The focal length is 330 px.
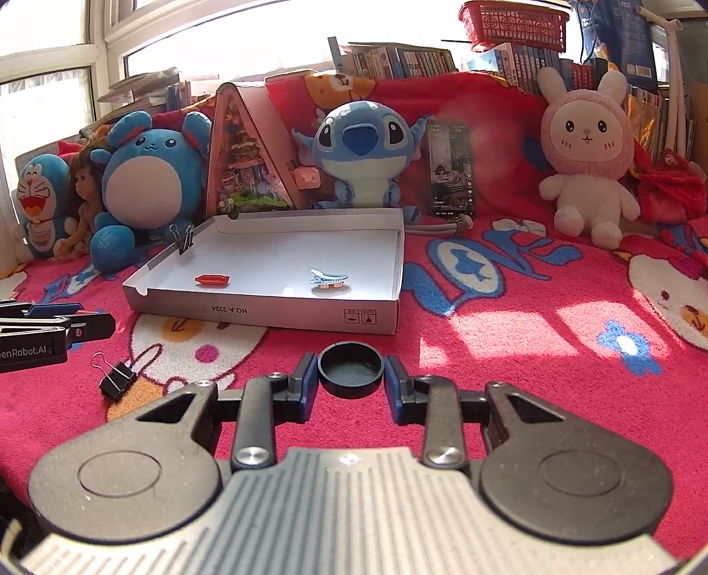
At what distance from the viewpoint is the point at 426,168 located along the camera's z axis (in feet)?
1.648

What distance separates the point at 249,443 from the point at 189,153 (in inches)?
21.35

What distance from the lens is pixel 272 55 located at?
0.666m

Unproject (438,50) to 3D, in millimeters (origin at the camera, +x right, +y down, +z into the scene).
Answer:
(166, -429, 488)

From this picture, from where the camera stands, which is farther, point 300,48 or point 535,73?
point 300,48

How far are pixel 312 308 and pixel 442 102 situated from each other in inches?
16.90

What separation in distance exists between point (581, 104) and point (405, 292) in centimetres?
40.3

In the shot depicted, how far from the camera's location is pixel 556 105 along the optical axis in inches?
15.31

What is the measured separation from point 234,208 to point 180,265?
144 millimetres

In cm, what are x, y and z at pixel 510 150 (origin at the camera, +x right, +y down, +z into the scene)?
(27.4, -22.4, 48.4)

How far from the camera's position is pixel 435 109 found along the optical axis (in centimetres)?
48.6

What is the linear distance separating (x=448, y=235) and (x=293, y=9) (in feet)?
2.234

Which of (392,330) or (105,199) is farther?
(105,199)

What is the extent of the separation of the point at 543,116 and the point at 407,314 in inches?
16.84

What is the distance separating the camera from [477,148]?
0.488 m

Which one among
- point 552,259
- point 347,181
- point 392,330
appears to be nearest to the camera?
point 392,330

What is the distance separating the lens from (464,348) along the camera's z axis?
0.822ft

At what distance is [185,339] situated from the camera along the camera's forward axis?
281 millimetres

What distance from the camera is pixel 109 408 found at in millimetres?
204

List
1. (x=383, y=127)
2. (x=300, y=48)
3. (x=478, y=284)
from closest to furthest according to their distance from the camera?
(x=478, y=284), (x=383, y=127), (x=300, y=48)

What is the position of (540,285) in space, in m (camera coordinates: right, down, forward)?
(0.206, 0.005, 0.313)

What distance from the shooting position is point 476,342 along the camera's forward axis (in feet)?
0.832

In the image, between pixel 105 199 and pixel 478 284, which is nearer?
pixel 478 284
